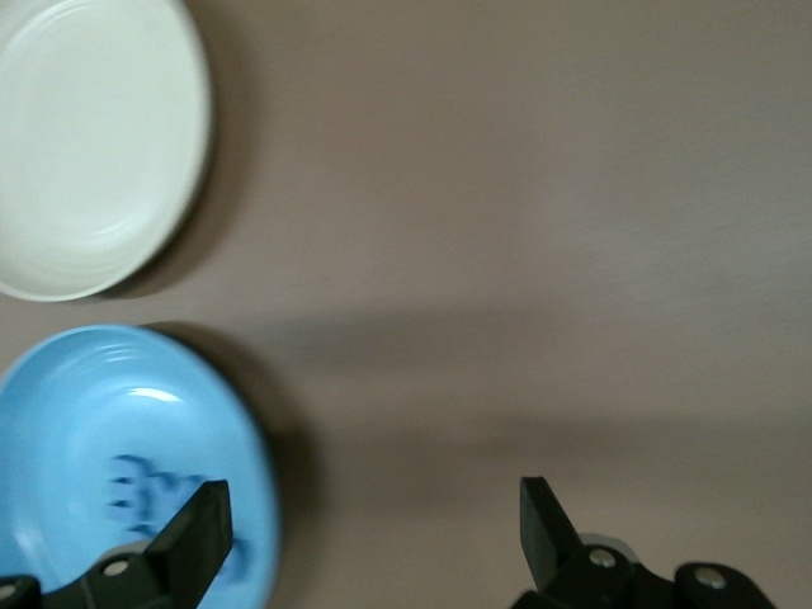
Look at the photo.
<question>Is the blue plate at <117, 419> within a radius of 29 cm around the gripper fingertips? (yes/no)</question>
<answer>yes</answer>
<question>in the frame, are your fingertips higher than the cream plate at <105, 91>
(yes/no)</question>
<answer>no</answer>
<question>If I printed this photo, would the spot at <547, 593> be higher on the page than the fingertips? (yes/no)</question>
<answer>no</answer>
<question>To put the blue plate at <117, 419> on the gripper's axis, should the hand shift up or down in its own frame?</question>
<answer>down</answer>
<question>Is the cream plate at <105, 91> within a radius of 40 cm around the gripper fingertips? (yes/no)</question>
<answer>yes</answer>
